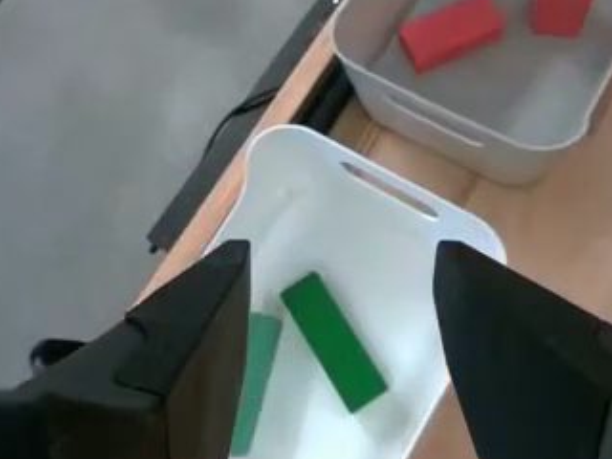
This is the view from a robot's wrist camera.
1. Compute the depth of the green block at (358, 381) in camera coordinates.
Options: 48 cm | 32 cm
32 cm
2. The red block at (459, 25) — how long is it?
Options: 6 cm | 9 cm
6 cm
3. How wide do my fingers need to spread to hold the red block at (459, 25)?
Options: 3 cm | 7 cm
3 cm
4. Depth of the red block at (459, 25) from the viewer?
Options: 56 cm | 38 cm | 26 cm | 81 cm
38 cm
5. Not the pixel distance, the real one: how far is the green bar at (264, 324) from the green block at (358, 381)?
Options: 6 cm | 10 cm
6 cm
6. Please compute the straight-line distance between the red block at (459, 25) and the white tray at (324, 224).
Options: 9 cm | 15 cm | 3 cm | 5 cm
15 cm
